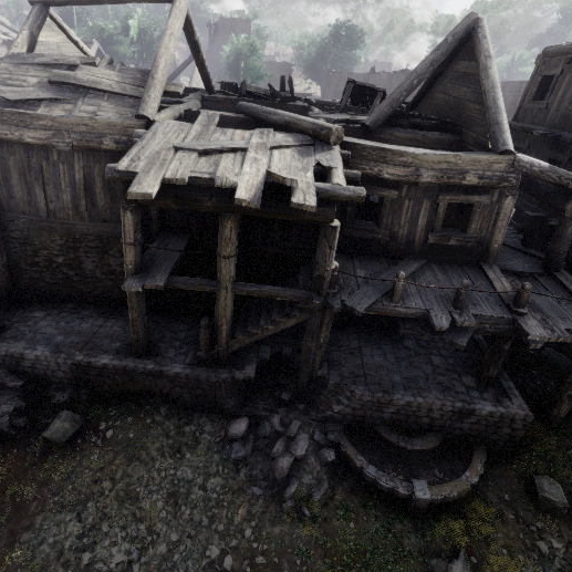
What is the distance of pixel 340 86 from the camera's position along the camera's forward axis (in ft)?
143

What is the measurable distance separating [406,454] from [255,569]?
4.50 meters

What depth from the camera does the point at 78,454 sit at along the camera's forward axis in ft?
29.2

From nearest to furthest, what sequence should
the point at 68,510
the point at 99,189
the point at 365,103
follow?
the point at 68,510 < the point at 99,189 < the point at 365,103

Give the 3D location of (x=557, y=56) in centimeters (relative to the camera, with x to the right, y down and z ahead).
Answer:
(1050, -893, 1401)

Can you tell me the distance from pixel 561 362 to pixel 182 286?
12508 millimetres

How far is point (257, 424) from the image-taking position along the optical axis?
972cm

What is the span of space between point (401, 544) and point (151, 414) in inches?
270

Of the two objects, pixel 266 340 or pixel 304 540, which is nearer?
pixel 304 540

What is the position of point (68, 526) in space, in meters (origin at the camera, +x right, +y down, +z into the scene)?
(-4.86, 5.32, 7.82)

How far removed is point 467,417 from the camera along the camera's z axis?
30.6 feet

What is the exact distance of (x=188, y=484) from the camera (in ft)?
28.5

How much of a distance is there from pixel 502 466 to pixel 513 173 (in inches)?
300

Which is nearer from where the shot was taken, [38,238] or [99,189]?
[99,189]

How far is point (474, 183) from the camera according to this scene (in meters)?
9.33

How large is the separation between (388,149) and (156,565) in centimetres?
1085

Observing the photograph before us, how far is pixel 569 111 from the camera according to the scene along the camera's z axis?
1317 cm

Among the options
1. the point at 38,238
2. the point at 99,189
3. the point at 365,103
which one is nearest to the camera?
the point at 99,189

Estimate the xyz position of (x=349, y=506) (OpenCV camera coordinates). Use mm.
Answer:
(1469, 5194, 8675)

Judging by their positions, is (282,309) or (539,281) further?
(539,281)

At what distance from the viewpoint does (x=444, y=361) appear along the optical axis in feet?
35.3

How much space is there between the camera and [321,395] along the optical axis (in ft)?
32.7

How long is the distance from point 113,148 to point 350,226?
6.70 m
